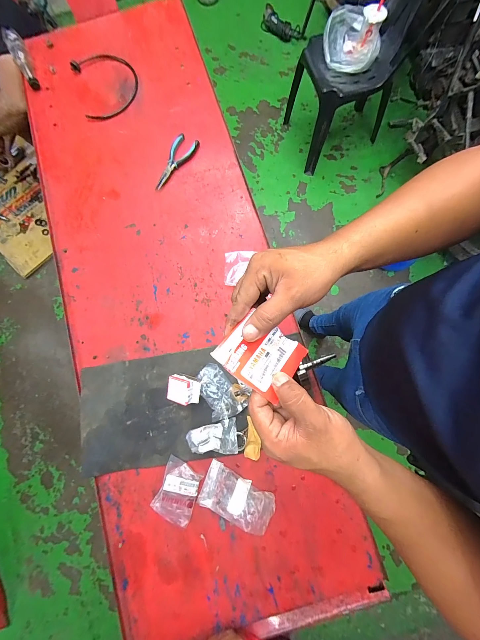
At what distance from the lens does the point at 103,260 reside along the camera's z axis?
2.394 feet

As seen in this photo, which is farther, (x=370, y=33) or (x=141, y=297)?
(x=370, y=33)

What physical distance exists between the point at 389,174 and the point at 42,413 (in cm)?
223.5

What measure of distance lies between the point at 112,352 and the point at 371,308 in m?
0.67

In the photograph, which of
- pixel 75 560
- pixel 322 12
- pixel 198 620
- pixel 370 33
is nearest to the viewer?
pixel 198 620

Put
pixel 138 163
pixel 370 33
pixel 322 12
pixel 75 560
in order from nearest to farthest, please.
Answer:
1. pixel 138 163
2. pixel 370 33
3. pixel 75 560
4. pixel 322 12

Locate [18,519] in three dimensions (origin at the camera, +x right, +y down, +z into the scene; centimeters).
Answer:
(-102.7, 92.3, 118.8)

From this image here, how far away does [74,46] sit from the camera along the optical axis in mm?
869

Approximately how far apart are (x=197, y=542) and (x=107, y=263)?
738 millimetres

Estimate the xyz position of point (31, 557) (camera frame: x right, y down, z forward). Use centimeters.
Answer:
(-94.7, 108.0, 116.4)

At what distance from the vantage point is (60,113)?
0.83 meters

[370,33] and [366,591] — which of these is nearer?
[366,591]

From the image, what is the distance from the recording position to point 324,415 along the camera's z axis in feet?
0.79

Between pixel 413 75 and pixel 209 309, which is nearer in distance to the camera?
pixel 209 309

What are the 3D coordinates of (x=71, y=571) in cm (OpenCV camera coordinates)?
(-76.8, 114.4, 116.5)

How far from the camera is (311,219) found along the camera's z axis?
1442 mm

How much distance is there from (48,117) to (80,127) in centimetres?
12.1

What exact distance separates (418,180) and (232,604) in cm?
85.6

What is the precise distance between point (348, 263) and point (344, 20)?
1515 mm

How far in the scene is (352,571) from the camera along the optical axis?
0.57 meters

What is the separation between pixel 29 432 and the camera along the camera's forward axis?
1.27 m

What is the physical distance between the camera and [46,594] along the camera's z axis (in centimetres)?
113.6

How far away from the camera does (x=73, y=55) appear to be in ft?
2.85
